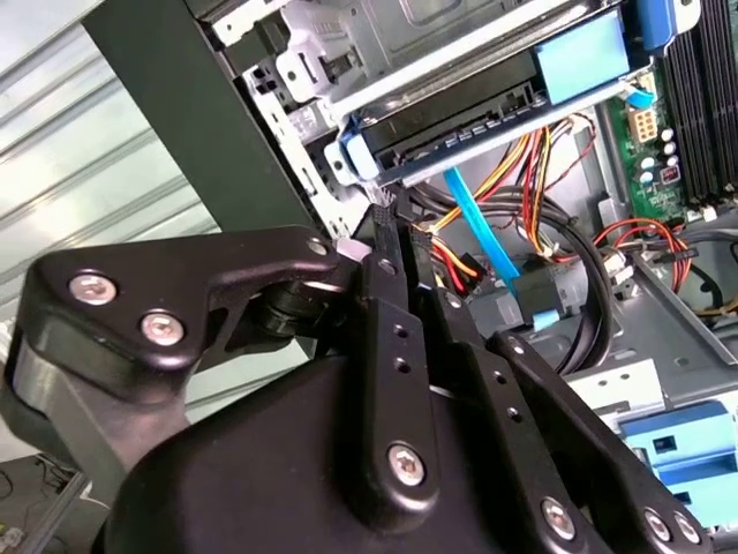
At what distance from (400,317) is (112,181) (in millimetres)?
354

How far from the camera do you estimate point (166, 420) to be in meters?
0.067

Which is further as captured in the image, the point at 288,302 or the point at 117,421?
the point at 288,302

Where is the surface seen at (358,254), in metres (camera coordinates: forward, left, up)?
(0.128, 0.003, 0.006)

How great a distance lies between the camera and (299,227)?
115 mm

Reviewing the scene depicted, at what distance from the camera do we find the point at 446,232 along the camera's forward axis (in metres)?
0.350

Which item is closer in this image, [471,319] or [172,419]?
[172,419]

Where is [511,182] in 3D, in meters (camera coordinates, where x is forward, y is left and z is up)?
(0.285, -0.090, 0.057)

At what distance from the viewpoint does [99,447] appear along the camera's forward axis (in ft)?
0.206

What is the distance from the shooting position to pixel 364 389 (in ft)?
0.246

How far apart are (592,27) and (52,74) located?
36.2 centimetres

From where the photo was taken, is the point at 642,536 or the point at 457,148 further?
the point at 457,148

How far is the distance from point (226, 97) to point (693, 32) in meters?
0.271

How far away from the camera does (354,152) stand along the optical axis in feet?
0.559

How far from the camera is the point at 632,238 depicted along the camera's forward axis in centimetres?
33.2

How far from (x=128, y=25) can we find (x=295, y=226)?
0.318 ft

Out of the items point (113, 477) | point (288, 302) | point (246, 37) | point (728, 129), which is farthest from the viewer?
point (728, 129)

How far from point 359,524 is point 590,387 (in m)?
0.188

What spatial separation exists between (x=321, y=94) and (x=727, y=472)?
25.9 centimetres

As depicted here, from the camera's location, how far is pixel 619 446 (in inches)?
3.73

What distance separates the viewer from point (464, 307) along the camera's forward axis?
4.93 inches

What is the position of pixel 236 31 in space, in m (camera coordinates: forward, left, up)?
(0.150, 0.043, 0.081)

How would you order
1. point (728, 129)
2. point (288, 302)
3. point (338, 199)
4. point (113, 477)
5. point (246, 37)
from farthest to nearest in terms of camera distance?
1. point (728, 129)
2. point (338, 199)
3. point (246, 37)
4. point (288, 302)
5. point (113, 477)
